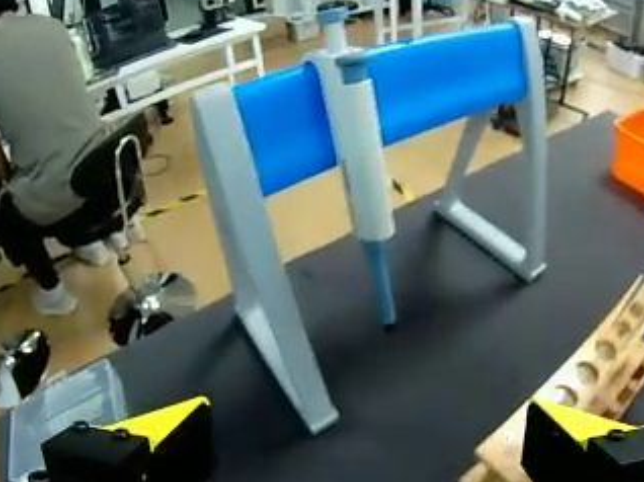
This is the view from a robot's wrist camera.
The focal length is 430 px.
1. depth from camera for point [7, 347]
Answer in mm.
I'd estimate 1361 mm.
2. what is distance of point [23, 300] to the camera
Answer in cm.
It's roughly 163 cm from the lens.
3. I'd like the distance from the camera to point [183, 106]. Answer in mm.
2963 mm from the camera.
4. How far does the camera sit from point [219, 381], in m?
Somewhere near 0.40 m.
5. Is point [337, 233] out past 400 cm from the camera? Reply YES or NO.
NO
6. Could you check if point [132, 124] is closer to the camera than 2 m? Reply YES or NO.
YES
